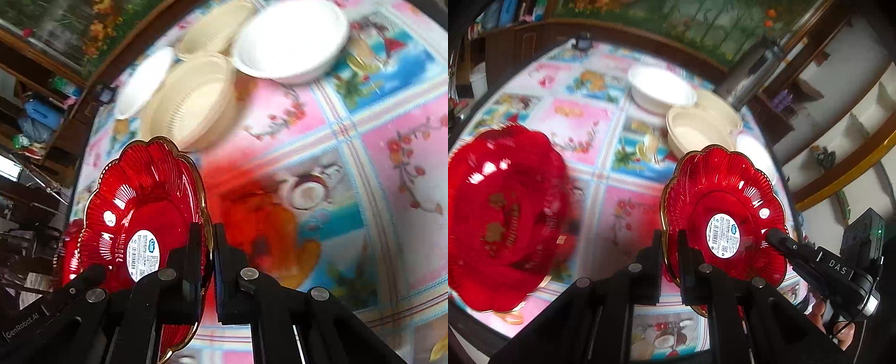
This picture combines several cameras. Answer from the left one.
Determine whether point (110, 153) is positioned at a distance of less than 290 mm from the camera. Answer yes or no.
no
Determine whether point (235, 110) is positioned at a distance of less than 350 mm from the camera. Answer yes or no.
yes
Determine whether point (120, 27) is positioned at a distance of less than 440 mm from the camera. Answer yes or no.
no
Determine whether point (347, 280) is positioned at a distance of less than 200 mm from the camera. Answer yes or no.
yes
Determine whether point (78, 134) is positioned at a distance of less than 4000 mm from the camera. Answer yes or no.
yes
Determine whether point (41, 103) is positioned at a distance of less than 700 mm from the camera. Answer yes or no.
no
